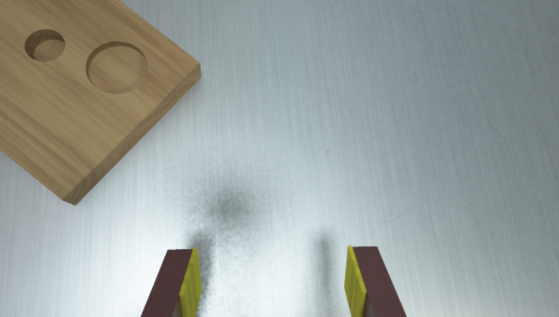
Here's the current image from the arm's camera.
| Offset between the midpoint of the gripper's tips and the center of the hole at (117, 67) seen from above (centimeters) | 11.4 |
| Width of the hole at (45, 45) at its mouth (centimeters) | 1.7 |
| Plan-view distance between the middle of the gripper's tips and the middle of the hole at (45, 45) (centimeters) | 14.2 |
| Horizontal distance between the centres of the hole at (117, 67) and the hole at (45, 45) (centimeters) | 3.4 |
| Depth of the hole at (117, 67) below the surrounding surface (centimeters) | 0.4 |
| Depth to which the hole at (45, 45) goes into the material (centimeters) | 0.8 |
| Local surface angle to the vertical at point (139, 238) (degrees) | 90 |
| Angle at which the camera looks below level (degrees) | 72 |
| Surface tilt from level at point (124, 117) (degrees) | 0 |
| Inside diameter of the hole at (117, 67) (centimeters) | 2.8 |
